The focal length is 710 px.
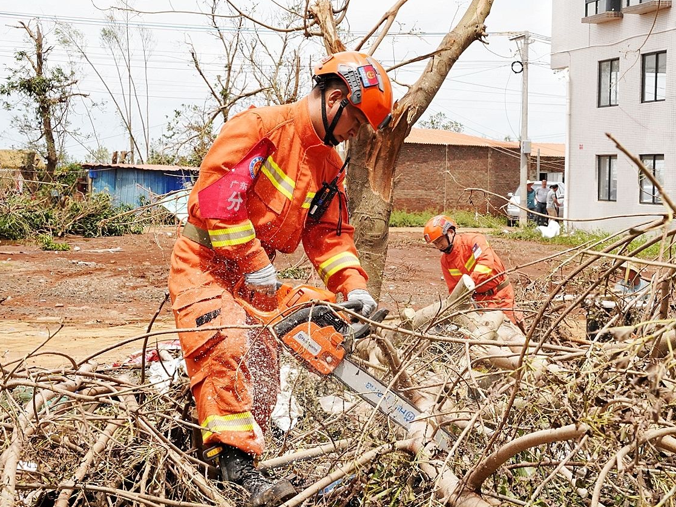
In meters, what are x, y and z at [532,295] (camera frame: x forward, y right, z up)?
(4.14, 1.13, -0.24)

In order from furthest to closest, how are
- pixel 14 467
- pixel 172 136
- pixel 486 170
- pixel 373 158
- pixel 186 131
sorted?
pixel 486 170 > pixel 172 136 > pixel 186 131 > pixel 373 158 > pixel 14 467

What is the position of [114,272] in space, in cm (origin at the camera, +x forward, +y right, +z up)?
(1367, -428, -36)

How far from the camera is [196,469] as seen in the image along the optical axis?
3146mm

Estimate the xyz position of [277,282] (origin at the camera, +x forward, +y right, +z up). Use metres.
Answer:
(3.23, -0.27, -0.13)

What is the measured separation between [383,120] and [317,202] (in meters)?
0.54

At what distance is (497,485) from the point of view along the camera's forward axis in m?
2.58

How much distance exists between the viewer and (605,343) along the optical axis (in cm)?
202

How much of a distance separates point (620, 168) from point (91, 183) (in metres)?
18.9

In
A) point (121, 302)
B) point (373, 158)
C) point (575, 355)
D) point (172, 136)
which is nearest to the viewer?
point (575, 355)

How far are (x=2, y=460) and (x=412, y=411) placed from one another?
5.30 ft

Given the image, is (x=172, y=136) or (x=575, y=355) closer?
(x=575, y=355)

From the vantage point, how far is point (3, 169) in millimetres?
25476

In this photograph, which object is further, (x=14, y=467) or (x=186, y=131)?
(x=186, y=131)

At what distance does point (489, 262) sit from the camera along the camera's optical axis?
6038mm

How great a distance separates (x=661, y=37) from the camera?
737 inches

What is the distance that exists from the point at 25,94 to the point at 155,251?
1126 cm

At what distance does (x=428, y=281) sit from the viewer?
1289cm

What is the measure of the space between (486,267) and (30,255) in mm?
13026

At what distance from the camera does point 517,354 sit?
2.21 m

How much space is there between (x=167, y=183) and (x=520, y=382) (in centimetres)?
2783

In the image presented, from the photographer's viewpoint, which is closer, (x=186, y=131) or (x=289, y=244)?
(x=289, y=244)

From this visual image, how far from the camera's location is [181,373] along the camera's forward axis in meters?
3.60
